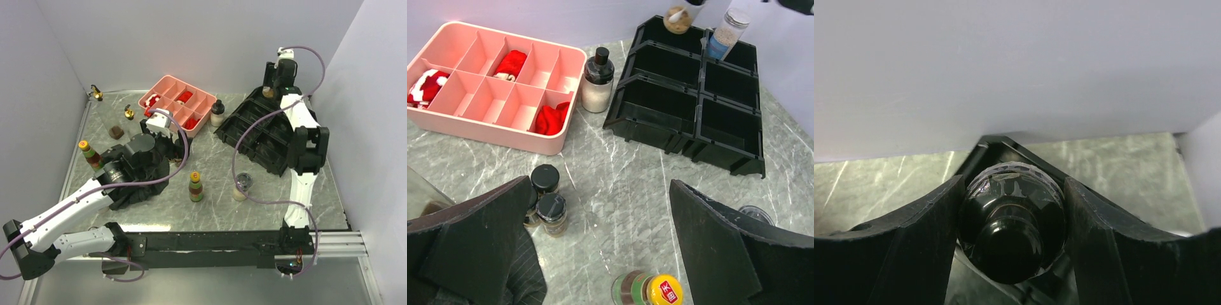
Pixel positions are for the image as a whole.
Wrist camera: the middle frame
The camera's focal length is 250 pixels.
sensor-to-spot at pixel (736, 197) distance:
50.8 cm.
the black organizer at pixel (699, 120) depth estimate:
48.0 cm.
lens-to-black cap at pixel (597, 79) distance:
47.8 cm.
depth reading for the spot at pixel (652, 143):
52.5 cm.
